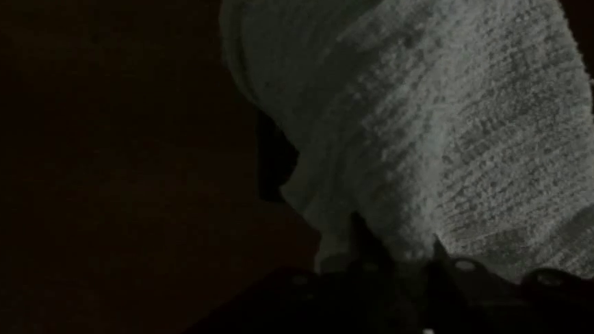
Query: Work out whether the surface at column 26, row 3 or the surface at column 193, row 304 is the more distant one.
Result: the surface at column 193, row 304
Query: Work out whether the surface at column 94, row 18 or the surface at column 74, row 269 is the more distant one.
Result: the surface at column 74, row 269
Query: Estimate the camera's range to the surface at column 63, row 134. Round it.
Result: 44 cm
Query: Say the depth of the surface at column 243, row 116. Round it.
Result: 40 cm
Query: depth from camera for the surface at column 132, row 163
Round it.
Result: 43 cm
